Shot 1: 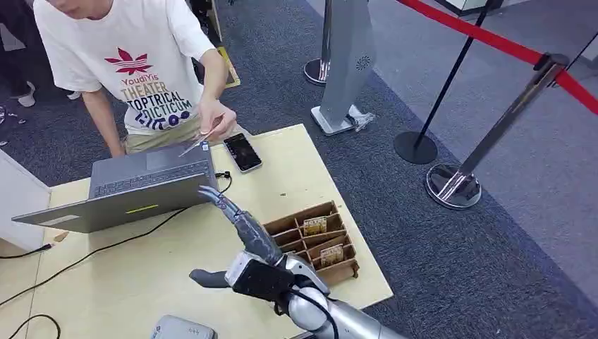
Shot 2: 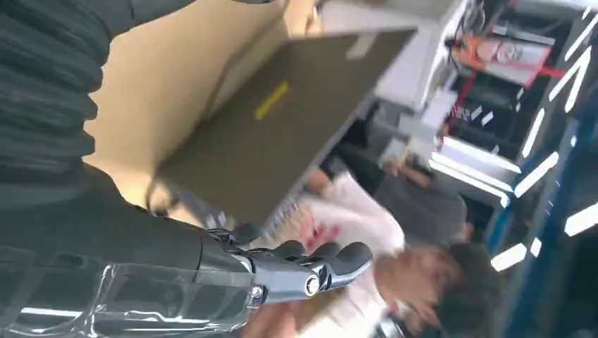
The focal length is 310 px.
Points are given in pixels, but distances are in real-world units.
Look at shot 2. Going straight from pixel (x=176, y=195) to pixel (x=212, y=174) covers 17.7 centimetres.
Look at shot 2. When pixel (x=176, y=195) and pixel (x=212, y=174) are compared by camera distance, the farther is pixel (x=176, y=195).
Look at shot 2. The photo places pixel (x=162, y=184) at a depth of 49.9 centimetres.
